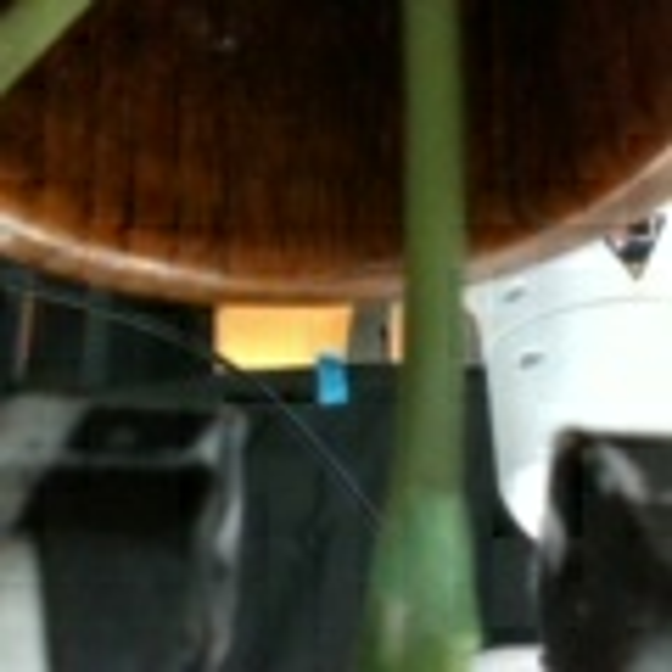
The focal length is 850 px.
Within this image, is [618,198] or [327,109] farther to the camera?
[327,109]

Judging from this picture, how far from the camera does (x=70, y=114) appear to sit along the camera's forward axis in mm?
98

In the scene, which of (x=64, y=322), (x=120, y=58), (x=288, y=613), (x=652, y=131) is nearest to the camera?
(x=652, y=131)

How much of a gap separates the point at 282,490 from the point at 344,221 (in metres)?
1.044

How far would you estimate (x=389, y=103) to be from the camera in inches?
4.36

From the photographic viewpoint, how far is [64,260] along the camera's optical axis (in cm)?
9.6

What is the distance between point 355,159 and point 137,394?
43.07 inches

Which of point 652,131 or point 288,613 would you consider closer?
point 652,131

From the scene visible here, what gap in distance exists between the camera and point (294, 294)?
0.349ft

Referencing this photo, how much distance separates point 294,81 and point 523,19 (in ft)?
0.102

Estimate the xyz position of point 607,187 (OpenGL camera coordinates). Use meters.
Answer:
(0.026, 0.018, -0.090)

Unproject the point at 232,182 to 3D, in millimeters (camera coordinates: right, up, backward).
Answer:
(-16, 23, -107)

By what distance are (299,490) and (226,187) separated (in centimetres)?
104.3

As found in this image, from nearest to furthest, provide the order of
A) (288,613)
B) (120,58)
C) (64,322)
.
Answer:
(120,58)
(288,613)
(64,322)

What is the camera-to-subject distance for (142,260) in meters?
0.099

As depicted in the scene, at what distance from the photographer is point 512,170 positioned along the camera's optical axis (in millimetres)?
99

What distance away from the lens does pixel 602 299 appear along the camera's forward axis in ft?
1.225

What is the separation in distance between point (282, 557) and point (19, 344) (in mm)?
484

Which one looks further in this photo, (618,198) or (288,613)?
(288,613)

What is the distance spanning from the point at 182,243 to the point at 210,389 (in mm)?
1085

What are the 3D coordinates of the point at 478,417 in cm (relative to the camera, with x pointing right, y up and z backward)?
(16.0, -7.6, -117.4)

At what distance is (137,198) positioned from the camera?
0.329 feet

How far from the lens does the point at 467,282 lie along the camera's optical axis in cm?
10.4
